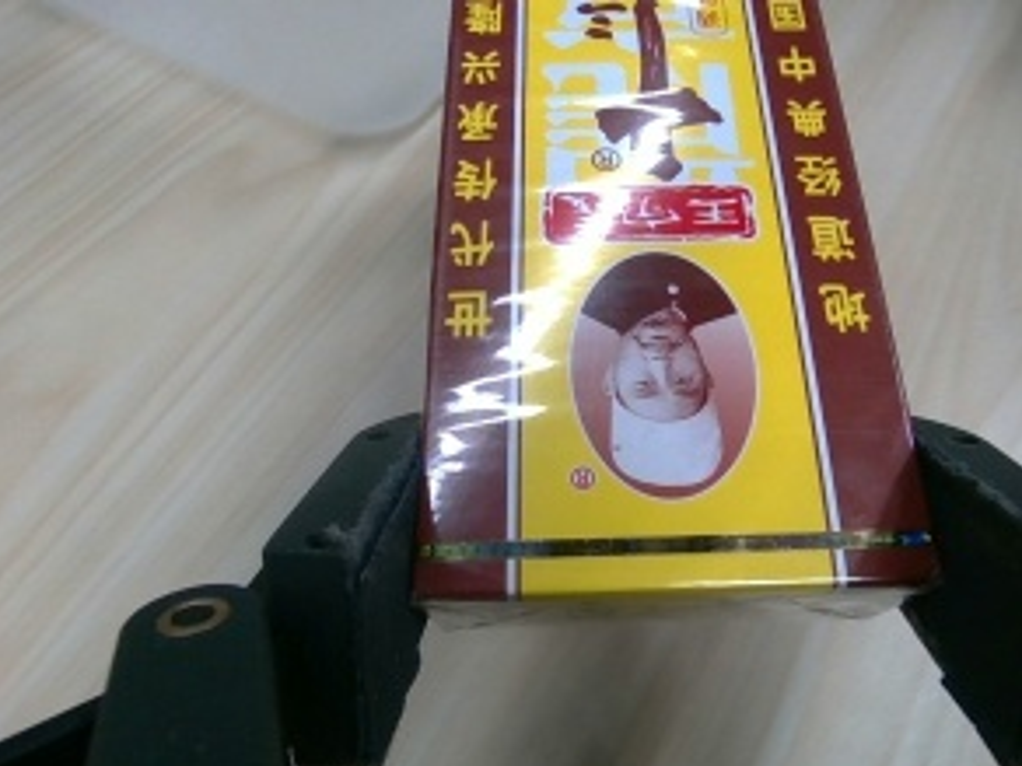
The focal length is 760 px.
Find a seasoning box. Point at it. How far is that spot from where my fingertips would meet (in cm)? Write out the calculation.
Where the fingertips would meet: pixel (659, 470), depth ≈ 11.4 cm
Seasoning box: pixel (670, 445), depth ≈ 8.7 cm
Forward = object depth - fingertip depth = 8.7 - 11.4 = -2.7 cm
Right of the fingertips ≈ -0.1 cm
Down from the fingertips ≈ -0.5 cm
Straight-line distance = √(forward² + right² + down²) = √((-2.7)² + (-0.1)² + (-0.5)²) = 2.7 cm
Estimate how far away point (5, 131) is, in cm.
19.0
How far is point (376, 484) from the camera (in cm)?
7.8
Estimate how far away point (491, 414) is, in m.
0.088
